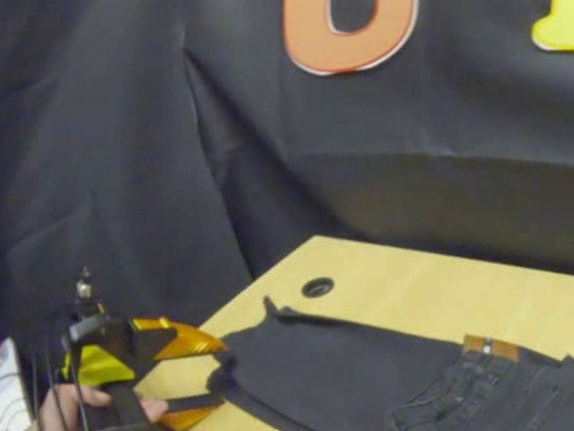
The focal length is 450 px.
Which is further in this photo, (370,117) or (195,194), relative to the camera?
(195,194)

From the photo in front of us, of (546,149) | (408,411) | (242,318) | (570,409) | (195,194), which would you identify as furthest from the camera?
(195,194)

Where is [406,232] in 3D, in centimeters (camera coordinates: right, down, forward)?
(20.8, 3.4, 73.7)

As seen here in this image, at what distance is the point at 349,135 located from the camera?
0.732 m

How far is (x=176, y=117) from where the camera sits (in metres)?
0.932

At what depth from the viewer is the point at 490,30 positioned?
49.2cm

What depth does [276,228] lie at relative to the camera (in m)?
1.005

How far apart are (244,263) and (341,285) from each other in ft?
1.219

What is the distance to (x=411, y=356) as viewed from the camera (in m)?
0.464

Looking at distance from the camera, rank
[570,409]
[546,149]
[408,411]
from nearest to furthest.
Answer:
[570,409], [408,411], [546,149]

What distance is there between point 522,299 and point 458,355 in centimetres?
16.6

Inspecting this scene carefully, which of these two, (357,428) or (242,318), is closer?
(357,428)

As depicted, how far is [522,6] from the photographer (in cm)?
44.5

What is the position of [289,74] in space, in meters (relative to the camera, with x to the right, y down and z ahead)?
(-0.022, -0.289, 0.787)

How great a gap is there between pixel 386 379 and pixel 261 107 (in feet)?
2.075

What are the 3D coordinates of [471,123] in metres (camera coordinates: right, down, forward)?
(0.241, -0.152, 0.563)

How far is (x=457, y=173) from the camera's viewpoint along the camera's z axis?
60.8 cm

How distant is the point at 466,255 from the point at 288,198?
40.9 centimetres

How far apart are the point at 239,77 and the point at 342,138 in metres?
0.308

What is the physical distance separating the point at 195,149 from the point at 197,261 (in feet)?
0.956

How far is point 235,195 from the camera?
1.014 metres

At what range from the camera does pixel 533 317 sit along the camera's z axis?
472 mm

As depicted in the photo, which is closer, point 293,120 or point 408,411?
point 408,411
